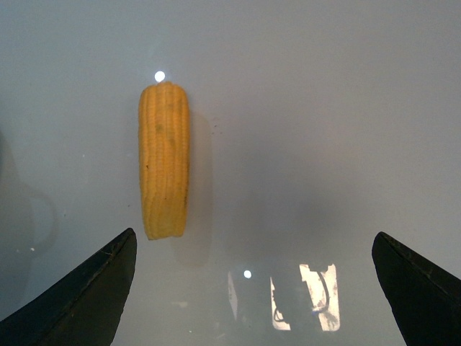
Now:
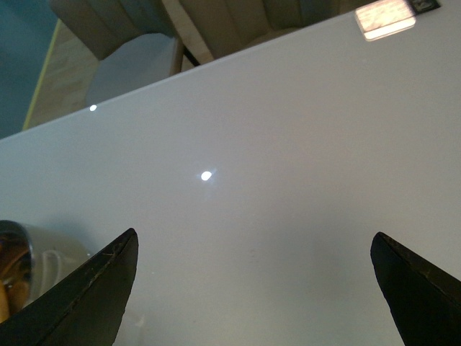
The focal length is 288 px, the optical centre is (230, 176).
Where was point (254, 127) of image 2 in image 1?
out of view
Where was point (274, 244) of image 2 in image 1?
[245, 107]
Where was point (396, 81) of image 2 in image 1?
out of view
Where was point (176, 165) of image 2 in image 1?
out of view
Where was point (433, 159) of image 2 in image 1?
out of view
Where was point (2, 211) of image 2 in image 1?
out of view
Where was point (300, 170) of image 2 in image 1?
[293, 12]
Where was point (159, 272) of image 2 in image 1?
[80, 138]
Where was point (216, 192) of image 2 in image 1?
[169, 34]
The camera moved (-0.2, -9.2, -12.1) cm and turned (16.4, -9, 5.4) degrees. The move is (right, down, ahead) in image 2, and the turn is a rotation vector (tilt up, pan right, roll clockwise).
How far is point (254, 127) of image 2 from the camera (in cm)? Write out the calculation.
Same point in image 1: out of view, so can't triangulate
Estimated depth ≈ 56.7 cm
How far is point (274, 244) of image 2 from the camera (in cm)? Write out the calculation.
Same point in image 1: (245, 107)
Lens distortion: small
Corrected for the turn = (245, 107) rotated by (-16.4, 9, -5.4) degrees = (288, 187)
Parallax in y = 187 − 244 = -57 px
Pixels from centre = 187 − 176 = 11 px
Depth = (focal length × move down − pixels from centre × move ahead) / parallax = (288 × (-9.2) − 11 × (-12.1)) / (-57) = (-2649.6 − (-133.1)) / (-57) = -2516.5 / (-57) = 44.1 cm
